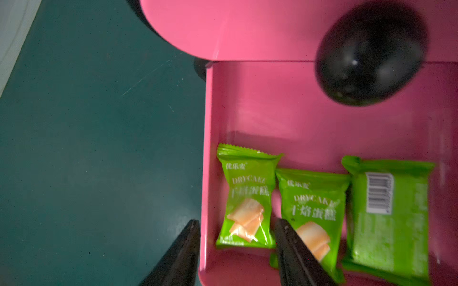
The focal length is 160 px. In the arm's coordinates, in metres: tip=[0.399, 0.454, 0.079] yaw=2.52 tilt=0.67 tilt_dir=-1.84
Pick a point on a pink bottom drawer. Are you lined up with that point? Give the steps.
Pink bottom drawer: pixel (272, 111)
Spot straight below the gripper: (243, 217)
Offset right in the image ≈ 0.024 m
Offset up in the image ≈ 0.082 m
Image right, in the arm's axes = (cos(yaw), sin(yaw)) = (cos(2.52), sin(2.52)) = (-0.813, 0.582)
Image up, in the arm's axes = (-sin(yaw), cos(yaw)) = (-0.582, -0.813)
Move = offset right × image right + offset up × image up = 0.024 × (-0.813, 0.582) + 0.082 × (-0.582, -0.813) = (-0.067, -0.053) m
New position = tip + move = (0.399, 0.454) + (-0.067, -0.053) = (0.332, 0.401) m
Length of the move = √((-0.067)² + (-0.053)²) = 0.085 m
Lined up (within 0.02 m)? 0.085 ≥ 0.02, so no
